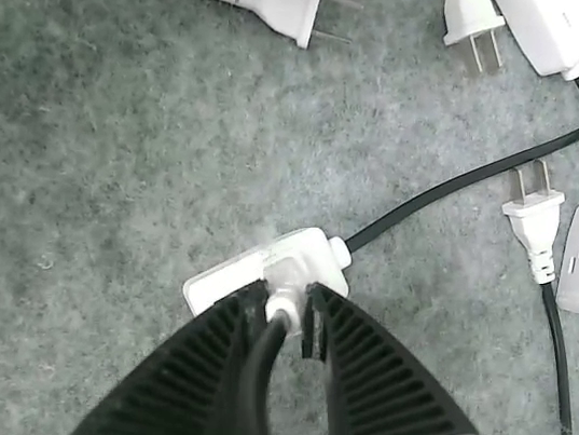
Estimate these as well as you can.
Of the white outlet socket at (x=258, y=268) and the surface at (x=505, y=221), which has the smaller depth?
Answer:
The white outlet socket at (x=258, y=268)
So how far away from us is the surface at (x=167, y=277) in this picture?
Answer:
~6.6 inches
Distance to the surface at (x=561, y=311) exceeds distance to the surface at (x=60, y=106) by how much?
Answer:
~2.2 inches
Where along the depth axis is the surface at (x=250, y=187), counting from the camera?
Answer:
~6.9 inches
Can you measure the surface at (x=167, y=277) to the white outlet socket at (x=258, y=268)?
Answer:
~1.2 inches
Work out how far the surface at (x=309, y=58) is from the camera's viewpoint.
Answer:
~7.1 inches
